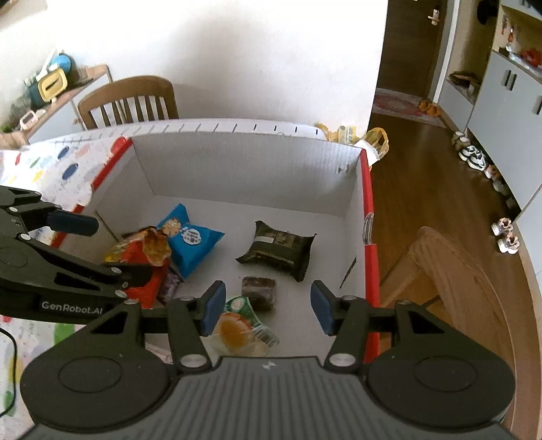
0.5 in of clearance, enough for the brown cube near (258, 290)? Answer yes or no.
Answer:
No.
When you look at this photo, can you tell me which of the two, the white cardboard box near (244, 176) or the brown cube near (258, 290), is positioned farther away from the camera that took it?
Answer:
white cardboard box
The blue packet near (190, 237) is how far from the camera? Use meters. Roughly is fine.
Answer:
0.26
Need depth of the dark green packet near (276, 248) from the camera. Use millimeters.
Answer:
256
